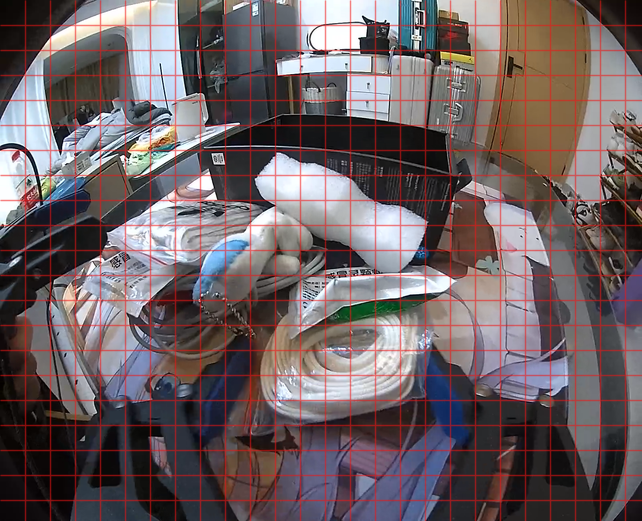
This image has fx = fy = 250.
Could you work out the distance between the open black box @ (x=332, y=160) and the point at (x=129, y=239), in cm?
12.5 centimetres
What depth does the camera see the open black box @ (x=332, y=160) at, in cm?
13.5 centimetres
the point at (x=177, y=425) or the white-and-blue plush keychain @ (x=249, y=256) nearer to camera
the point at (x=177, y=425)
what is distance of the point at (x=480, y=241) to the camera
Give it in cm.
18.9 centimetres
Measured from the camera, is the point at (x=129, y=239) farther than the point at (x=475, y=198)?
no
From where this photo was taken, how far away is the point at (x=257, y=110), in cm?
187.1 centimetres
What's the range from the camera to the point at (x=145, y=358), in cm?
11.4 centimetres
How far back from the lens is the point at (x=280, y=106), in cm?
188.8 centimetres
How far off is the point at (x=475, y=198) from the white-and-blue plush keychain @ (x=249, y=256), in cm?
27.1 centimetres
